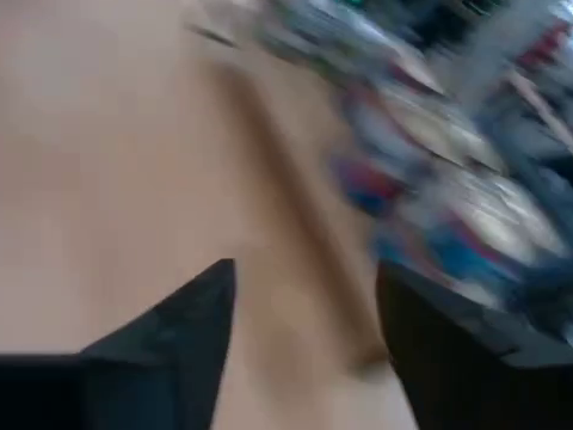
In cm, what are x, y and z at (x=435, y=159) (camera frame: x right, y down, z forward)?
(11.3, -4.2, 30.1)

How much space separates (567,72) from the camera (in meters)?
2.480

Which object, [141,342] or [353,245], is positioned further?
[353,245]

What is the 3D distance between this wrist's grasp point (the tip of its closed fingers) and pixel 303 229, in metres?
0.238

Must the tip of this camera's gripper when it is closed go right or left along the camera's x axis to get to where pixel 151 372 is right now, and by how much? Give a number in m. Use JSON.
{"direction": "left", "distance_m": 0.025}

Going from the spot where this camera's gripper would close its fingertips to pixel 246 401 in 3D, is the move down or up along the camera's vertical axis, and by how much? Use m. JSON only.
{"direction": "down", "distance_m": 0.092}

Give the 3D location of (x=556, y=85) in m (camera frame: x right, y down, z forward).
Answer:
(1.713, -0.822, 2.516)

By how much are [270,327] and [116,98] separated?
0.216 meters

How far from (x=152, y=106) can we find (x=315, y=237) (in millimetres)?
181

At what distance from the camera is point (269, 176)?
363mm

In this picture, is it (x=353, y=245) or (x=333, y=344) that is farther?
(x=353, y=245)

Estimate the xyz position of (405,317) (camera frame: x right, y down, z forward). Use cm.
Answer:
(2.8, 2.4, 9.4)

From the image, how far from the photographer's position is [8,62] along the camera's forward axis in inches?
10.39

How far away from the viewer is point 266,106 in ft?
1.408

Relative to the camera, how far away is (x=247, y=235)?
0.305 metres

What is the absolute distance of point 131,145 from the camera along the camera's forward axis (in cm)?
28.8

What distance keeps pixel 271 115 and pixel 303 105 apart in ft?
0.182

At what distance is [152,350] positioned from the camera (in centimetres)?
5.9

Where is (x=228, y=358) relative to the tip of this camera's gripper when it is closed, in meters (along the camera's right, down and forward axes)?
(-0.042, 0.070, 0.128)

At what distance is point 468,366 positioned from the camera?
0.069 meters

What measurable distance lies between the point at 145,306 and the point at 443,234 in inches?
8.29

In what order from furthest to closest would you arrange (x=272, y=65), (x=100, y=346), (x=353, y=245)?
(x=272, y=65)
(x=353, y=245)
(x=100, y=346)

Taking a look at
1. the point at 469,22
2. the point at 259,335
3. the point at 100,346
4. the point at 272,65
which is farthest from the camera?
the point at 469,22

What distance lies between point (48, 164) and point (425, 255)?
0.272 m

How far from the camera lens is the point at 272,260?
1.001ft

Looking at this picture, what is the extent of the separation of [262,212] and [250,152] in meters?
0.069
